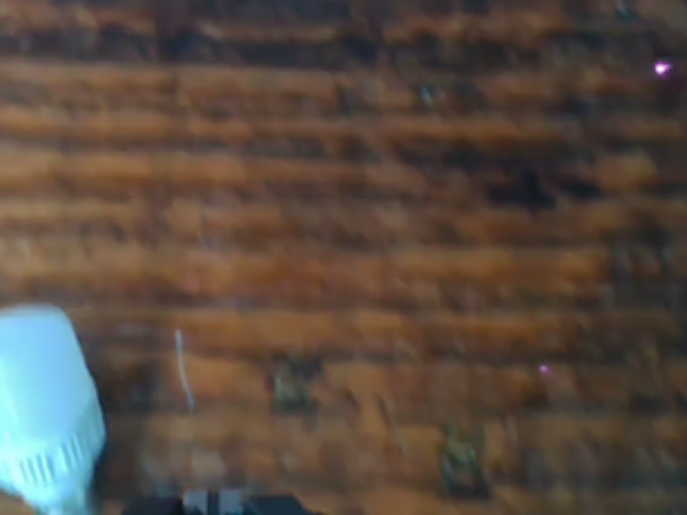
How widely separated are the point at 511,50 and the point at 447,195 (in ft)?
0.19

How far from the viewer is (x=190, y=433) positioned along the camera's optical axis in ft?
1.28

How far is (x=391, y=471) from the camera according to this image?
40.6 centimetres

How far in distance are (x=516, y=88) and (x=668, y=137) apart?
0.06 metres

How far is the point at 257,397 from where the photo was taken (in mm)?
393

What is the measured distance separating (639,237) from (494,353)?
0.233ft

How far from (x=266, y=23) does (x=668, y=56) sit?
0.497 ft

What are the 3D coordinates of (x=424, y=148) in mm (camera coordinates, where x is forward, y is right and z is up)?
(386, 31, 41)

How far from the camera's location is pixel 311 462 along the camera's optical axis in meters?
0.40

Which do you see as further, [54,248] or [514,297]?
[514,297]

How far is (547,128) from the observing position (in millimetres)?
391

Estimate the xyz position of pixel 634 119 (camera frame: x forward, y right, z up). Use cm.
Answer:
(39.5, 10.9, 5.3)

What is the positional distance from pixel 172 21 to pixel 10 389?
14.6 centimetres

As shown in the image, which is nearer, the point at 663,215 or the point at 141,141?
the point at 141,141

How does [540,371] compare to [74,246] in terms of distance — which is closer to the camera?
[74,246]

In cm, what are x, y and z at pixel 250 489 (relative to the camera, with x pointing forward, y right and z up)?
(39.8, -3.7, -9.1)

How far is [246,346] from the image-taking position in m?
0.39

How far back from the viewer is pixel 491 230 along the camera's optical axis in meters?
0.40

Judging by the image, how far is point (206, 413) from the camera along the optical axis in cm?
39.1

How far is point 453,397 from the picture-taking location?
0.40 meters

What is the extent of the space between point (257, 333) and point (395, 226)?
6.7 centimetres
